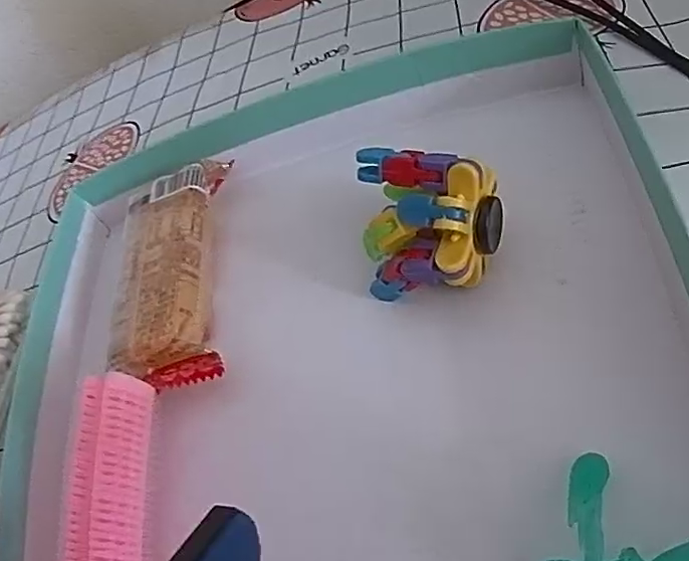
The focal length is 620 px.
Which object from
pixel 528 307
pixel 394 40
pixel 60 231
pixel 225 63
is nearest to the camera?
pixel 528 307

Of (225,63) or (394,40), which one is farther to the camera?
(225,63)

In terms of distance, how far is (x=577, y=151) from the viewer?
20.0cm

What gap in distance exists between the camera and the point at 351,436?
17.4 centimetres

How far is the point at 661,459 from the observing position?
0.135 meters

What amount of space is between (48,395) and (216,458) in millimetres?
84

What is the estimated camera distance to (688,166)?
0.183 m

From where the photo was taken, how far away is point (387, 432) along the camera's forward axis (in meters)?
0.170

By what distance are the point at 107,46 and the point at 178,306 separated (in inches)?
14.94

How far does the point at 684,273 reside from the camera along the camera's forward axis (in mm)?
140

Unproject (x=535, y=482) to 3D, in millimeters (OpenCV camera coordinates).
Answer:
(47, 51, 146)

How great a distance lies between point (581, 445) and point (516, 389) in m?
0.024

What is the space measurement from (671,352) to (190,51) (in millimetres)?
330

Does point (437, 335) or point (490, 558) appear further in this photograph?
point (437, 335)

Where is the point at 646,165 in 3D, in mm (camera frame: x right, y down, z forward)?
(84, -34, 159)

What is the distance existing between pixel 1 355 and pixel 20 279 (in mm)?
69

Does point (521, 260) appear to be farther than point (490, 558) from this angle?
Yes

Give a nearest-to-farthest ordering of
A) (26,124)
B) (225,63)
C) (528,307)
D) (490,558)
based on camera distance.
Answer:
(490,558) → (528,307) → (225,63) → (26,124)

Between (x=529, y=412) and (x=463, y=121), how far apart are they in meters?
0.120

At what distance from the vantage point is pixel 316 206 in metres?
0.231

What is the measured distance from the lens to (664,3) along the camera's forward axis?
0.236 metres

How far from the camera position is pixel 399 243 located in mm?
172

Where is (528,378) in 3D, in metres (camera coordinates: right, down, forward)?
(0.050, 0.027, 0.162)
